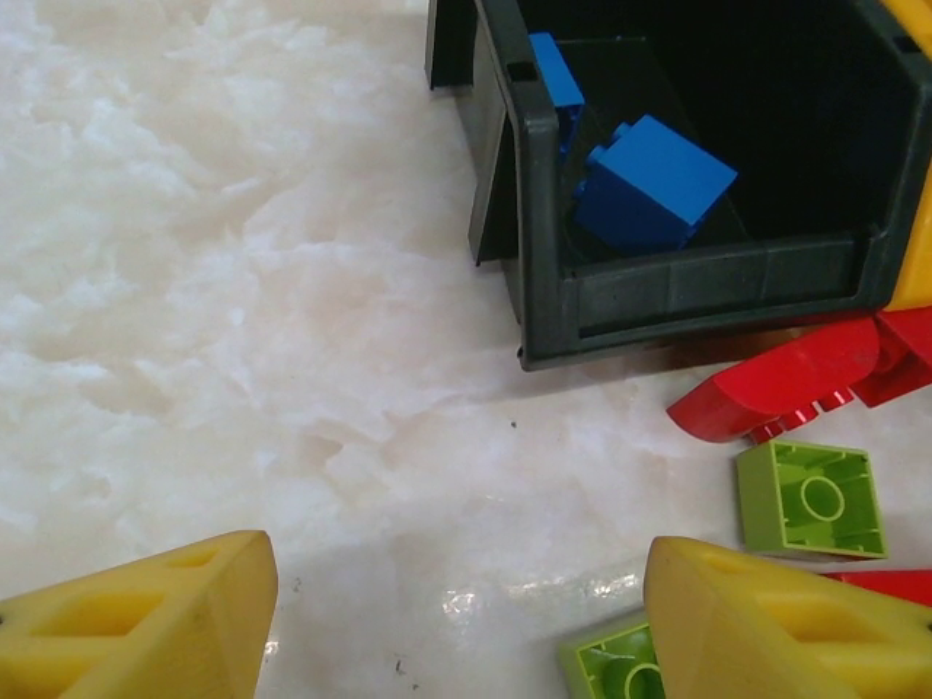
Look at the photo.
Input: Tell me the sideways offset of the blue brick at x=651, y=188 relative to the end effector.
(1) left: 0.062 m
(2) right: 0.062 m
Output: 2
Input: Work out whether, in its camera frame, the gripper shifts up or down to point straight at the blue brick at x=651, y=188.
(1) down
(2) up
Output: 2
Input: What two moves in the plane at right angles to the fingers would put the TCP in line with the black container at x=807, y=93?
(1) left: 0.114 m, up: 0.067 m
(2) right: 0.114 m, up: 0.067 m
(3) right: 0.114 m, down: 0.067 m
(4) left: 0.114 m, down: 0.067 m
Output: 2
